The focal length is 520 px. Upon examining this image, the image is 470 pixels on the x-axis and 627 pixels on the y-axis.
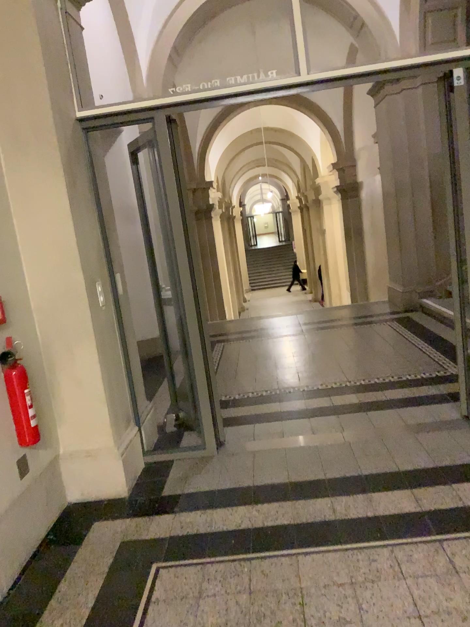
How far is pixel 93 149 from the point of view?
3.13m

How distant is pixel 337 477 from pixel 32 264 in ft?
6.66

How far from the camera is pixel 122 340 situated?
327 centimetres

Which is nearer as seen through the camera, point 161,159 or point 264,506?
point 264,506

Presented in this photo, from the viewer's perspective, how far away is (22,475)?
2512 millimetres

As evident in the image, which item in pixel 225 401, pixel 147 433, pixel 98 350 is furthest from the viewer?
pixel 225 401

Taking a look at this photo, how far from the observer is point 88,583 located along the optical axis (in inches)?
88.6

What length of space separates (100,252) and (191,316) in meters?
0.75

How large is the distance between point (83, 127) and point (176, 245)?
0.85 meters

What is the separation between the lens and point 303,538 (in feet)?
7.73

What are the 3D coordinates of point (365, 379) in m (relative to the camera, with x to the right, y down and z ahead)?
(1.13, 0.63, 4.51)

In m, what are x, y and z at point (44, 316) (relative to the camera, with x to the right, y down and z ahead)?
(-1.04, 0.05, 2.87)

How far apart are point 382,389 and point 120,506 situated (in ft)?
7.60

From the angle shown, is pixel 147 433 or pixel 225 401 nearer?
pixel 147 433

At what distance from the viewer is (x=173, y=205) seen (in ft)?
10.3

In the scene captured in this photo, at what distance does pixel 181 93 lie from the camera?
3.03 metres

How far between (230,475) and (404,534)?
1087 millimetres

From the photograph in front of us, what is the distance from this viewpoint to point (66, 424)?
295cm

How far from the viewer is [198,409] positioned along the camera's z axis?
344cm

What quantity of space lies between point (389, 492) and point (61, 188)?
7.59ft

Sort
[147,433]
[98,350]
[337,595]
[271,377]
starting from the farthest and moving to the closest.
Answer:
[271,377], [147,433], [98,350], [337,595]

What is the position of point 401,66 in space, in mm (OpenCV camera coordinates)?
(957, -1373, 2973)

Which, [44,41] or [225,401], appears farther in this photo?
[225,401]
